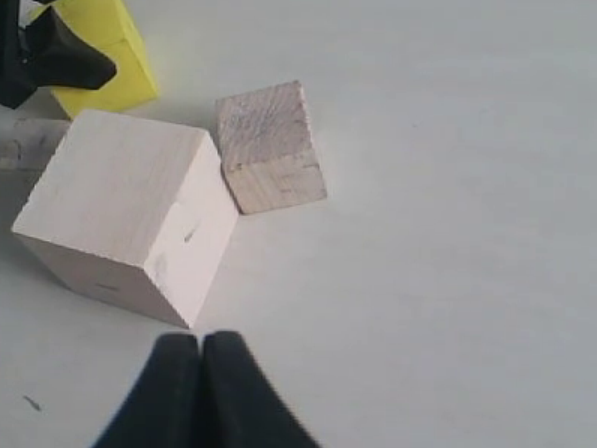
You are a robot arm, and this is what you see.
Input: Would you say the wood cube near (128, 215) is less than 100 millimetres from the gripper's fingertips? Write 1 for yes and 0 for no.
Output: 0
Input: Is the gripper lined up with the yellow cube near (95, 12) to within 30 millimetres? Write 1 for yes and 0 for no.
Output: 0
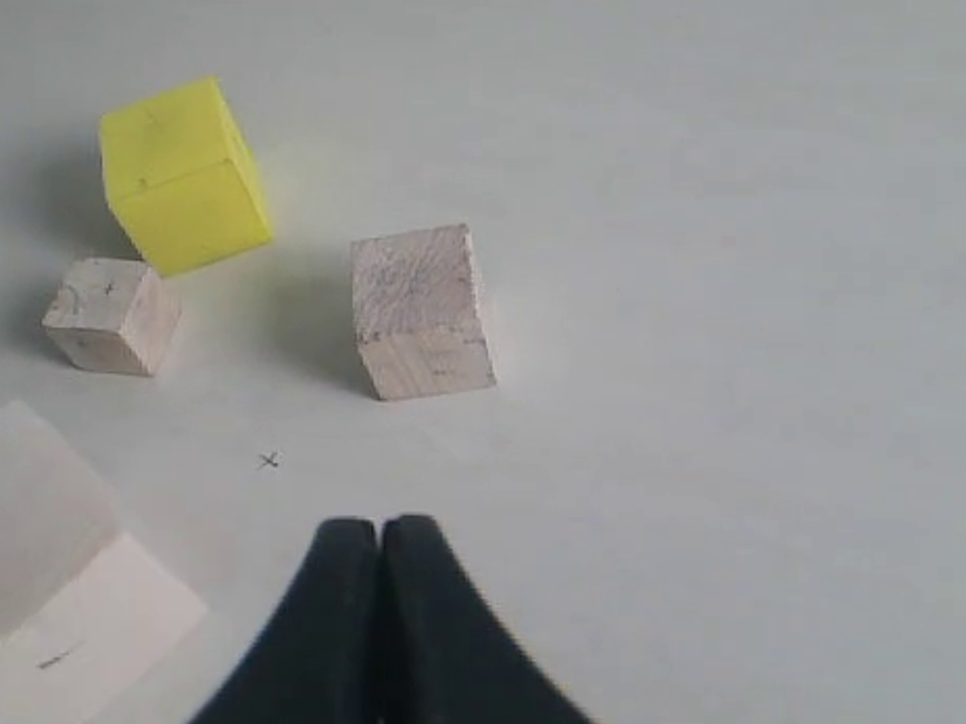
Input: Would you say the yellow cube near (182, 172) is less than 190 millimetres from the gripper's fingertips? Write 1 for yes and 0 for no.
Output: 0
